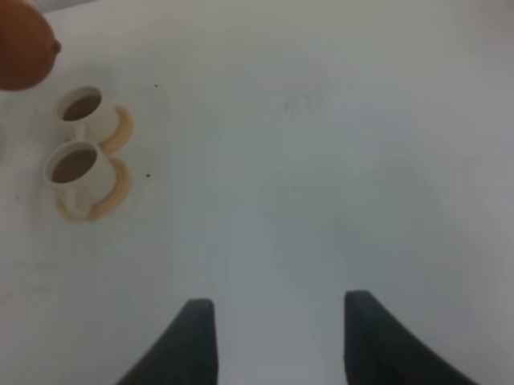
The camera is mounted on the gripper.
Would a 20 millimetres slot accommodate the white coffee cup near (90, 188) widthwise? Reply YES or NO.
NO

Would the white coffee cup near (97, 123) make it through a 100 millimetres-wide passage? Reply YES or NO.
YES

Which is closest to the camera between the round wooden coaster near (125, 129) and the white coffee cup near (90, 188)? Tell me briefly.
The white coffee cup sits closer.

